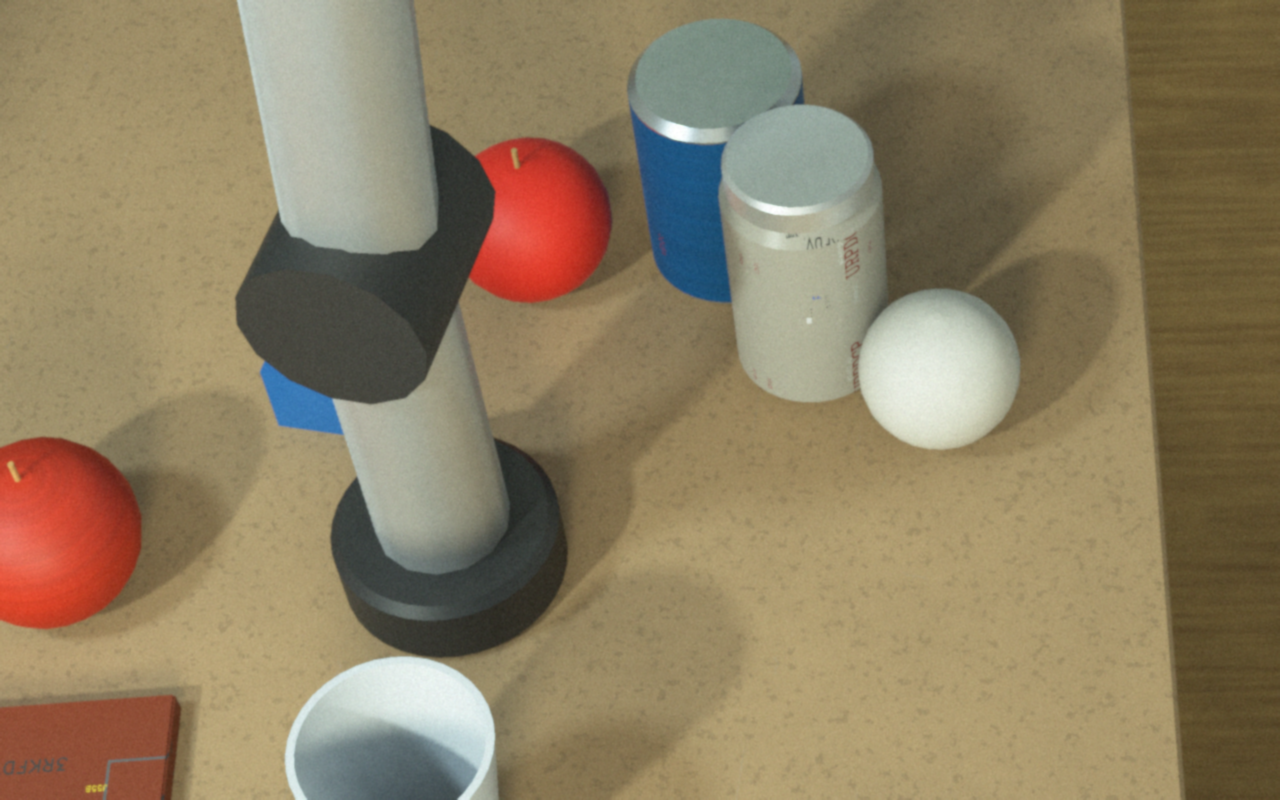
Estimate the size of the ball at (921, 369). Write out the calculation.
Actual size ≈ 6.5 cm
Edge pixels: (858, 369), (1019, 369)
Apparent size = 1019 − 858 = 161 px
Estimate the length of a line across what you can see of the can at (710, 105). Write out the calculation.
Actual size ≈ 11.6 cm
Edge pixels: (654, 259), (741, 21)
Apparent size = √((741 − 654)² + (259 − 21)²) = 253 px
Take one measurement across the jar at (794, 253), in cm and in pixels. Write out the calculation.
Actual size ≈ 6.4 cm
Edge pixels: (726, 257), (884, 249)
Apparent size = √((884 − 726)² + (257 − 249)²) = 158 px
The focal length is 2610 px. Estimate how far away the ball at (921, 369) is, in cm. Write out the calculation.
Distance from the camera = focal length × actual size / apparent size = 2610 × 6.5 / 161 = 105.4 cm
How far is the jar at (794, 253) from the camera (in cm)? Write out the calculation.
Distance from the camera = focal length × actual size / apparent size = 2610 × 6.4 / 158 = 105.7 cm
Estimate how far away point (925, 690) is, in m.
1.02
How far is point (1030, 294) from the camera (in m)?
1.15
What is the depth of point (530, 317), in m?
1.17
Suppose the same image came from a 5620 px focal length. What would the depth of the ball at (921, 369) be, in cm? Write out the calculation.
Distance from the camera = focal length × actual size / apparent size = 5620 × 6.5 / 161 = 226.9 cm
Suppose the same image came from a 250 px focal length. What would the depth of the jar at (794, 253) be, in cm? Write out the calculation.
Distance from the camera = focal length × actual size / apparent size = 250 × 6.4 / 158 = 10.1 cm
